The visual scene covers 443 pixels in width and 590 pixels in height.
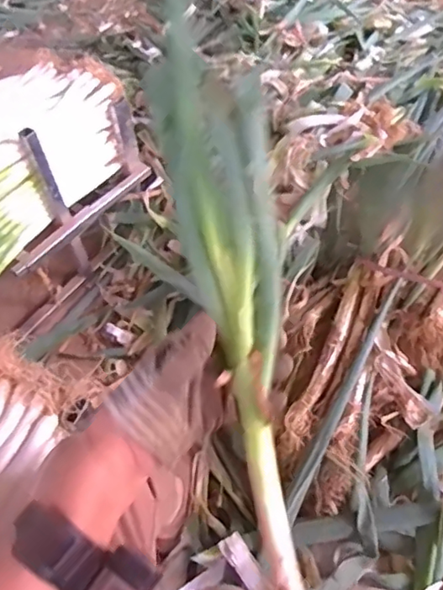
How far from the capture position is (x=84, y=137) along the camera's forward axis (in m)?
1.161

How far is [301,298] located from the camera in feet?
3.296

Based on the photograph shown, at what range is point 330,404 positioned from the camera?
864 mm

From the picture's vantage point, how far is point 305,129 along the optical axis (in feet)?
3.769

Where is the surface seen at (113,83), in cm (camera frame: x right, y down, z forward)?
(-21.7, -42.4, 114.0)

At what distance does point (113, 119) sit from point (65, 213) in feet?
0.713

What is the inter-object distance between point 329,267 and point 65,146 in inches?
23.26

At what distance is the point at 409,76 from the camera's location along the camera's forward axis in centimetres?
120.2

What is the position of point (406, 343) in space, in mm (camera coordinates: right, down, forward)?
(305, 80, 898)

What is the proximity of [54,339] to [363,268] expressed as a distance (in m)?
0.650

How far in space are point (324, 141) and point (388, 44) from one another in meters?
0.607

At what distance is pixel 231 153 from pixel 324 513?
0.582 metres

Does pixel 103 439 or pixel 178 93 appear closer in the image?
pixel 103 439

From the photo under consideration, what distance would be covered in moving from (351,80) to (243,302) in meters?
1.023

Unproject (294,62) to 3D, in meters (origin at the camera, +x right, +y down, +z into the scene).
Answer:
(0.195, -0.611, 1.473)

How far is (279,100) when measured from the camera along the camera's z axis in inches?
50.48

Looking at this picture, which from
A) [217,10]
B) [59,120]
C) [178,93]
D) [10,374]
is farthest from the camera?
[217,10]

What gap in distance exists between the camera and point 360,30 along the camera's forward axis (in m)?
1.544

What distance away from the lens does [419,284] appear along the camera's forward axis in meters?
0.909

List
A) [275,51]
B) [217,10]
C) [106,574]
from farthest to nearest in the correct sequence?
[217,10]
[275,51]
[106,574]

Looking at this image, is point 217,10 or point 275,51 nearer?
point 275,51

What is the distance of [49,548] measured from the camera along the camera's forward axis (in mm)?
351

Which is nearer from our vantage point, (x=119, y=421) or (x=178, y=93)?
(x=119, y=421)
